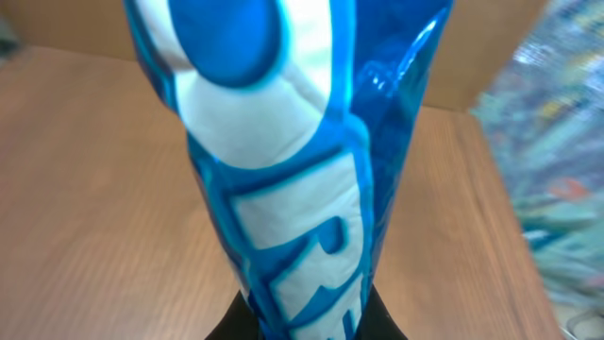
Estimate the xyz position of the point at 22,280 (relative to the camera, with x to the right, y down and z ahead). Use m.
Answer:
(-0.272, 0.107, 0.295)

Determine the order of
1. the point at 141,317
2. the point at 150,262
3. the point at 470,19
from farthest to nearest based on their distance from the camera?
the point at 470,19 > the point at 150,262 > the point at 141,317

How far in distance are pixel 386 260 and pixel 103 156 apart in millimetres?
379

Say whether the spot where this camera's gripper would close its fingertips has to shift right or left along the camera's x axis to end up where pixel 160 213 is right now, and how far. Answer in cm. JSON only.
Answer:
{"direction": "left", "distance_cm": 16.5}

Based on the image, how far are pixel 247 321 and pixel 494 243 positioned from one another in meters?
0.421

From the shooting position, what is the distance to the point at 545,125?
56.1 centimetres

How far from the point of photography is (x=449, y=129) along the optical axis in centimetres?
51.7

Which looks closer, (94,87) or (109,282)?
(109,282)

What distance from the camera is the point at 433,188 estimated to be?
0.432 metres

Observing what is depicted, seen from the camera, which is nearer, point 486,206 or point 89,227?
point 89,227

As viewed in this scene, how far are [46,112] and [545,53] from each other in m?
0.744

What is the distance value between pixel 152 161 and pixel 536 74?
0.604 metres

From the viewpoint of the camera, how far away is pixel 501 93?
528mm

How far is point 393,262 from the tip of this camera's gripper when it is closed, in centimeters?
29.0

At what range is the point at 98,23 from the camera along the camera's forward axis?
1.539 feet

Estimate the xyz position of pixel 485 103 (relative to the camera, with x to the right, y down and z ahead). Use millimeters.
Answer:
(327, -121, 546)

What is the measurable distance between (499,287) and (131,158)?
1.575ft

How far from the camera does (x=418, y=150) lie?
1.560 ft

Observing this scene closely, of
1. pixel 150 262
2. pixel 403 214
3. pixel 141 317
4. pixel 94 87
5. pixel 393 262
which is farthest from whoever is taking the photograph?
pixel 94 87

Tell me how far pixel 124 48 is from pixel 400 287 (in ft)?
1.792

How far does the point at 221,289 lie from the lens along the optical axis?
1.028ft

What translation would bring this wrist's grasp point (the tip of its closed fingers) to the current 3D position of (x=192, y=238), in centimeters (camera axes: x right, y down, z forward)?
(-12.2, 4.2, 24.8)

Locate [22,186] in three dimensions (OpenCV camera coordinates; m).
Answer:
(-0.329, 0.018, 0.356)

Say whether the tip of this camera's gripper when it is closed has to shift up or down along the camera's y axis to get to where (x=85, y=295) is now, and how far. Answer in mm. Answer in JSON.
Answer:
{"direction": "down", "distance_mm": 87}

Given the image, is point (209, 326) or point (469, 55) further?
point (469, 55)

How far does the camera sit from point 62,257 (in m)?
0.313

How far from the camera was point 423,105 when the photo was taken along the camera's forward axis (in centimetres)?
55.2
